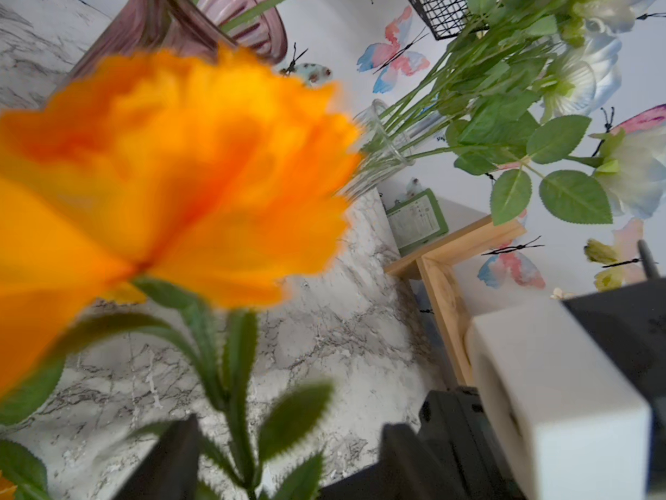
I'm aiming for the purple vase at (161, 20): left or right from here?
Left
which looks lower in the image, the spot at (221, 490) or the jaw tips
The spot at (221, 490)
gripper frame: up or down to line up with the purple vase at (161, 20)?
Up
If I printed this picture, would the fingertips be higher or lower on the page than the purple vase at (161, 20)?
Lower
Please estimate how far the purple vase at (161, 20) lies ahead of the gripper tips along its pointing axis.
14 cm
